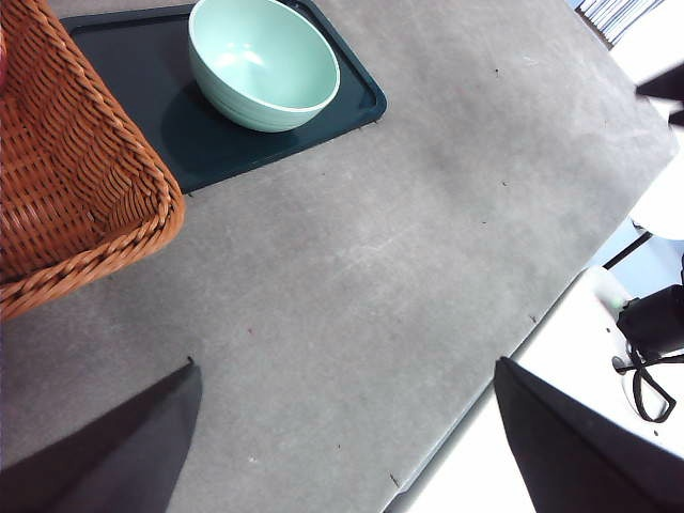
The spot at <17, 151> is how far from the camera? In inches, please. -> 11.9in
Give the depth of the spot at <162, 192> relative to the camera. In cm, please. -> 27.7cm
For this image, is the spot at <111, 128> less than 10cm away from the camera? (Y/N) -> N
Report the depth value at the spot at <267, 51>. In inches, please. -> 17.1in
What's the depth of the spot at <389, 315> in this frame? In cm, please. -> 39.1cm
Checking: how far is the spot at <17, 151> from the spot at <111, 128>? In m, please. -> 0.071m
